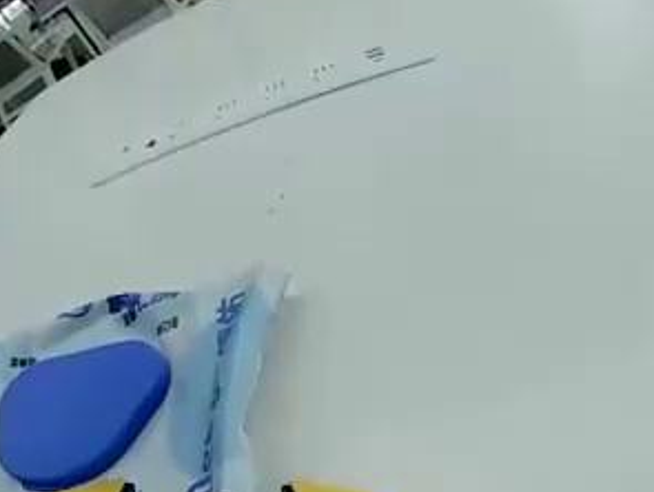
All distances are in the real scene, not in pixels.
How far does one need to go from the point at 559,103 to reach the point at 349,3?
307 millimetres

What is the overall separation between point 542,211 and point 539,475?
106 millimetres

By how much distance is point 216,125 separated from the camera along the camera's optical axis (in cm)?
34.5

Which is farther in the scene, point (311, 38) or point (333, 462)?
point (311, 38)

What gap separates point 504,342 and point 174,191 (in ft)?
0.757

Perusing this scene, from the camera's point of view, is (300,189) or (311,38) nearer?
(300,189)

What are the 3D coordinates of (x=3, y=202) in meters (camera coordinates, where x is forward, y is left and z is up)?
(0.456, 0.374, 0.060)

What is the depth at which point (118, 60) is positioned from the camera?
0.719 meters

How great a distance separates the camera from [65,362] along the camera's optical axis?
0.650 ft

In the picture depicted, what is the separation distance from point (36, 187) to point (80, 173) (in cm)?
8.8

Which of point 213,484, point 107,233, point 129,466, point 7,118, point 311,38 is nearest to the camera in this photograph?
point 213,484

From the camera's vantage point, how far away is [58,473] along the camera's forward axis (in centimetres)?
14.9

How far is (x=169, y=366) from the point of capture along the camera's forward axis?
0.179m

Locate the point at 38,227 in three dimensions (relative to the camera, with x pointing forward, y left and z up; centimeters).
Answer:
(35.4, 24.9, 2.1)

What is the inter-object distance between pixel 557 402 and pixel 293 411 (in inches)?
3.56

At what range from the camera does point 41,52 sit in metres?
2.359

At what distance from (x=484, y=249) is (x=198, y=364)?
122 millimetres

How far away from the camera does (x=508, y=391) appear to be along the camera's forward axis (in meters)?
0.137

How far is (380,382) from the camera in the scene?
15.5cm

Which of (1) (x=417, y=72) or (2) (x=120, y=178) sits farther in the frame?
(2) (x=120, y=178)

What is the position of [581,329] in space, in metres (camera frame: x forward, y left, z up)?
(0.142, -0.089, -0.025)

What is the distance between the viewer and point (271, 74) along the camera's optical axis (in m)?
0.379

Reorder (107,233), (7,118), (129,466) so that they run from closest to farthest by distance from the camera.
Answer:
(129,466), (107,233), (7,118)
